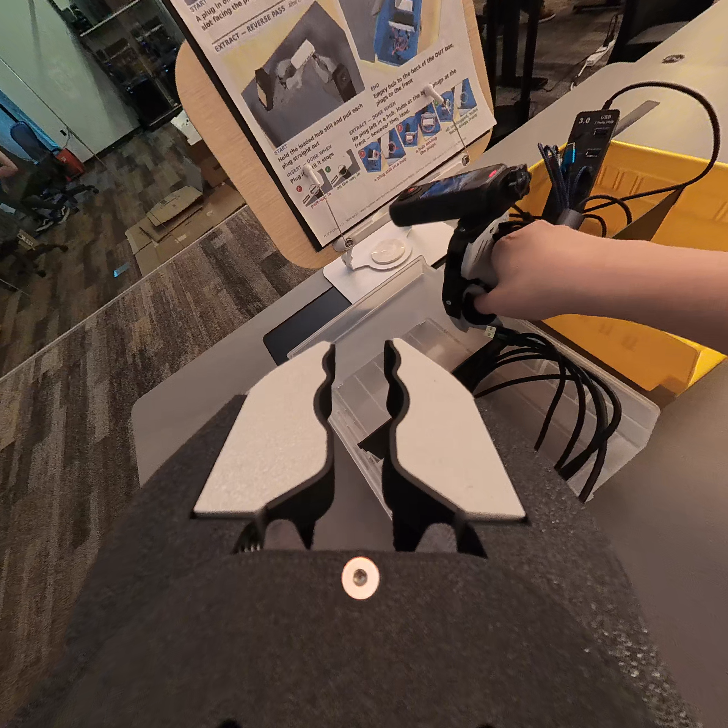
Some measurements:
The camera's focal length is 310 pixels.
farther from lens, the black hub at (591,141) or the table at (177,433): the table
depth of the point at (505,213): 27.3 cm
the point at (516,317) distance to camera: 25.3 cm
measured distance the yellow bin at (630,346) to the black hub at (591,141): 27.5 cm
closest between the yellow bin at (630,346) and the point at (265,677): the point at (265,677)
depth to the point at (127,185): 392.1 cm
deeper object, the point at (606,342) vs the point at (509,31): the point at (509,31)
